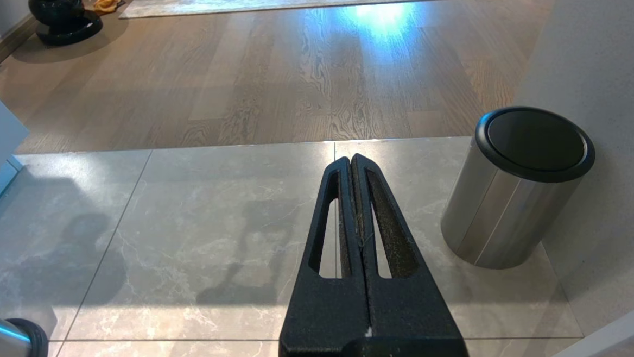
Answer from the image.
The spot at pixel [410, 188] and the spot at pixel [167, 257]: distance?
(A) 321 mm
(B) 612 mm
(B)
From the camera's point of view, is the spot at pixel [42, 254] or the spot at pixel [439, 85] farther away?
(A) the spot at pixel [439, 85]
(B) the spot at pixel [42, 254]
(A)
I'd like to know the distance between the spot at pixel [42, 254] and the spot at pixel [185, 183].
(A) 366 mm
(B) 717 mm
(A)
What is the direct line distance between the spot at pixel [133, 86] and the spot at pixel [439, 85]?
(A) 1088 mm
(B) 716 mm
(A)
